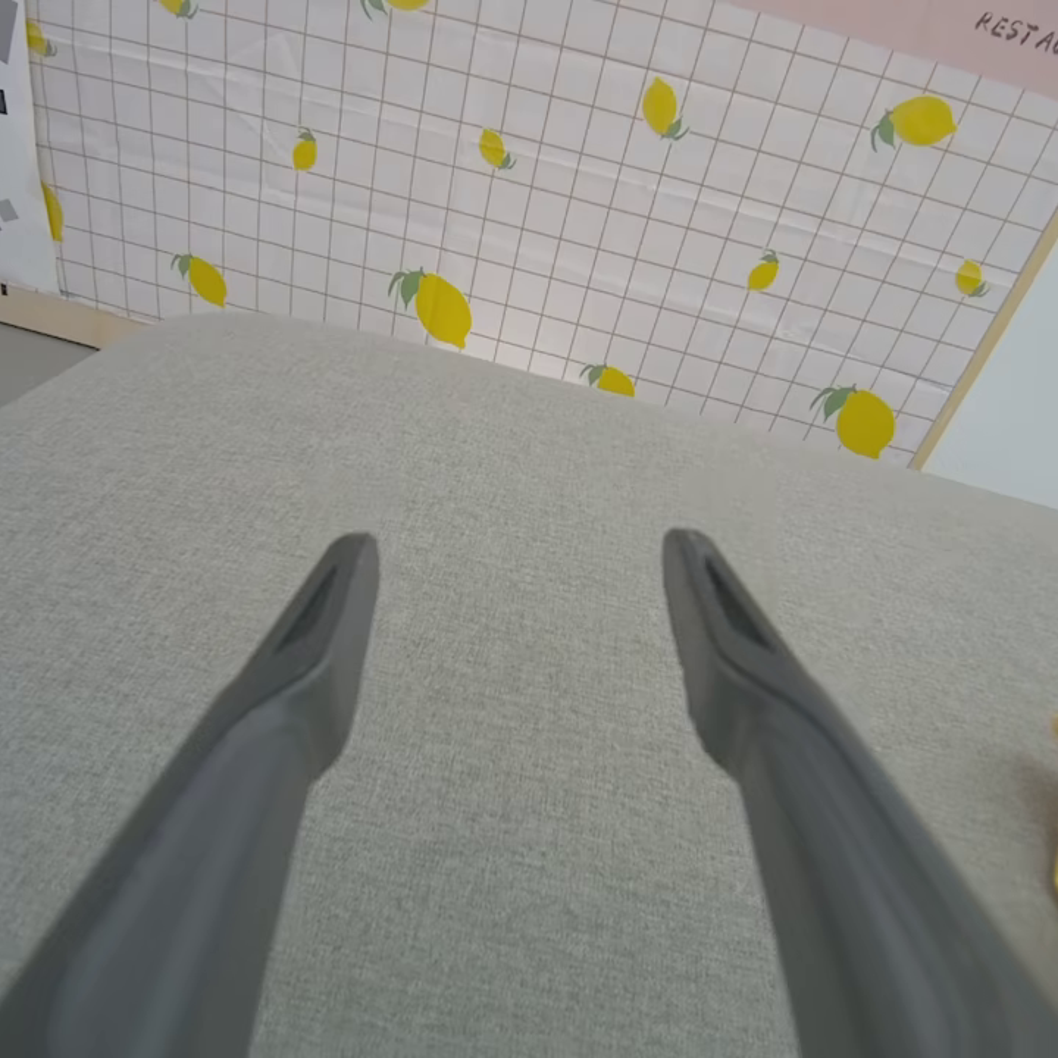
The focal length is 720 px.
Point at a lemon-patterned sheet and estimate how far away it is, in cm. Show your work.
Pixel: (679, 203)
Edges: (35, 85), (1018, 273)
Span in pixels = sqrt((1018 - 35)^2 + (273 - 85)^2) = 1001 px
Physical span ≈ 124.8 cm
Depth = focal length * physical span / span in pixels = 720 * 124.8 / 1001 = 89.8 cm
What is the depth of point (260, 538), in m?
0.278
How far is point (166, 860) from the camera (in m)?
0.060
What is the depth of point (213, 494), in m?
0.298
